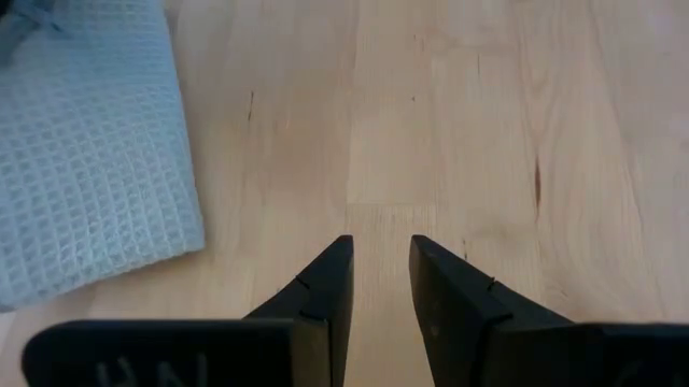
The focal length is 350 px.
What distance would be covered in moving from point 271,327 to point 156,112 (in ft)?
0.686

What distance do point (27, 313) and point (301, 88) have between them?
205 mm

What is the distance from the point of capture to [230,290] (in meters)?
0.181

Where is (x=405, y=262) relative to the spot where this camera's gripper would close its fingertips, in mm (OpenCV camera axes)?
(18, 13, 62)

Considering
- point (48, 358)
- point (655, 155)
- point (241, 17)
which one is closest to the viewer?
point (48, 358)

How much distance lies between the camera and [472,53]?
210 mm

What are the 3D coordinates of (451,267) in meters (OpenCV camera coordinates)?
(0.025, 0.017, 0.083)

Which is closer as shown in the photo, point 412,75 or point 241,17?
point 412,75

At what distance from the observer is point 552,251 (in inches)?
6.41

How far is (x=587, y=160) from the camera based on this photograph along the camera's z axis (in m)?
0.175

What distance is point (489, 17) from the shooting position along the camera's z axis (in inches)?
8.57

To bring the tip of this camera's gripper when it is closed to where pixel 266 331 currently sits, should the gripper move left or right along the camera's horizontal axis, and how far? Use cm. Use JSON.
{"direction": "left", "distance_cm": 1.8}

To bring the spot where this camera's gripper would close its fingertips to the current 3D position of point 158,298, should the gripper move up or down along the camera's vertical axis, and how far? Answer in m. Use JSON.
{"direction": "down", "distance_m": 0.035}

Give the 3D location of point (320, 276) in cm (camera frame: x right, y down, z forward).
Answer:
(-0.6, 1.8, 7.7)

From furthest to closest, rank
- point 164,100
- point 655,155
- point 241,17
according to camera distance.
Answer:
point 241,17, point 164,100, point 655,155

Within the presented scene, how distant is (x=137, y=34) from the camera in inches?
8.60

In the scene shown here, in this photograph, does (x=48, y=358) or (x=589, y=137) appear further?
(x=589, y=137)

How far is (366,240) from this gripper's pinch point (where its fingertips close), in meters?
0.070

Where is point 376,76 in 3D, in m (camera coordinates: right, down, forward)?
(0.018, -0.075, 0.215)

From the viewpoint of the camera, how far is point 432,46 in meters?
0.217

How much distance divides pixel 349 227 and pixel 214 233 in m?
0.076

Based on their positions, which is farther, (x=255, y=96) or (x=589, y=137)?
(x=255, y=96)

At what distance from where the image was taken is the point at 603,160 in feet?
0.571

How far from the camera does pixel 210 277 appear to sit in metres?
0.185

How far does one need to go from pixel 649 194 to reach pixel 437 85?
0.119 metres

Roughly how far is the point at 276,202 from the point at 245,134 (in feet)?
0.169

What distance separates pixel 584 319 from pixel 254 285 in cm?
15.4
